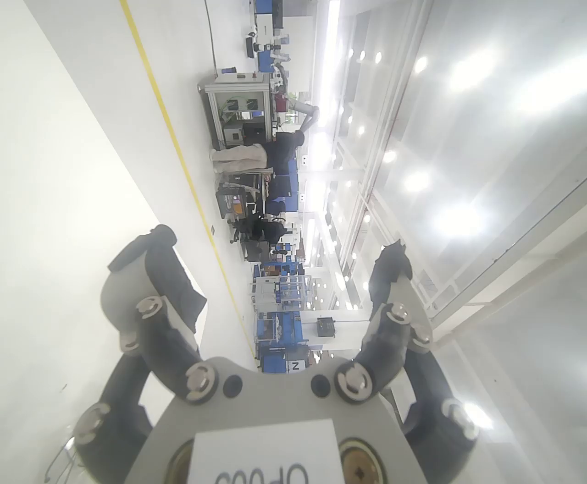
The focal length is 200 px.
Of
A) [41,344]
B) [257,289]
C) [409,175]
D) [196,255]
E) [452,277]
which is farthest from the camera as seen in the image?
[257,289]

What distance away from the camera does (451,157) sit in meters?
3.421

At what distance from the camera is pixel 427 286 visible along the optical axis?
4.779 metres

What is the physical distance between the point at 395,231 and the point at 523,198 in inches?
93.94

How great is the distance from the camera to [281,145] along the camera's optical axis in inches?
134.65

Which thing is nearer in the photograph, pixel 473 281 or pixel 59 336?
pixel 59 336

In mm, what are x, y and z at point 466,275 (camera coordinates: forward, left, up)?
(3655, -3280, -629)

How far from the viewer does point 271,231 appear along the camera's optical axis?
4.708 metres

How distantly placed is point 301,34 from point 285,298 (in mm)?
6201

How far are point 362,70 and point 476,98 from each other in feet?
10.159

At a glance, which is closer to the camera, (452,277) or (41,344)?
(41,344)

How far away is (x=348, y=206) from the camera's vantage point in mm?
6492

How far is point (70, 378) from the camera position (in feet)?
1.061

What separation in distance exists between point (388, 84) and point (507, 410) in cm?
632.2

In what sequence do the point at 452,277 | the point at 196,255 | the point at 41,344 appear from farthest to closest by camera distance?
the point at 452,277 → the point at 196,255 → the point at 41,344

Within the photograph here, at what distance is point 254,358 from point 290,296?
1978 mm

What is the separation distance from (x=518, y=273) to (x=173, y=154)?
16.051 feet

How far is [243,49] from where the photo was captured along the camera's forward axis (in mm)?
4940

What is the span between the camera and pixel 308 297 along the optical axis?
6.672 m

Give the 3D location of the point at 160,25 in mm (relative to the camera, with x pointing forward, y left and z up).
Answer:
(1843, 1099, 1931)

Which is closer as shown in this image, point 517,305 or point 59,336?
point 59,336

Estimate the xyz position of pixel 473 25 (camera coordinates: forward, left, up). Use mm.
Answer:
(2834, -2641, 2972)

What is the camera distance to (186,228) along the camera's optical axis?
2.227m
